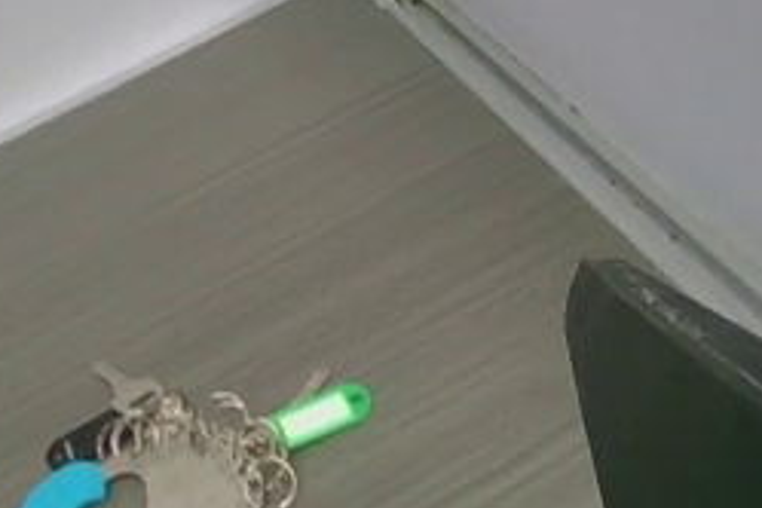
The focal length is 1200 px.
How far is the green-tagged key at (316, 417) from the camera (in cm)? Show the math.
True size ≈ 4.3 cm
Endpoints: (280, 433), (370, 395)
Apparent size = √((370 − 280)² + (433 − 395)²) = 98 px
Depth = focal length × true size / apparent size = 1200 × 4.3 / 98 = 52.7 cm
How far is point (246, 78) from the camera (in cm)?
75.2
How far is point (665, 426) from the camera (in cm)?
11.7
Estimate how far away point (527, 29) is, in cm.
67.2
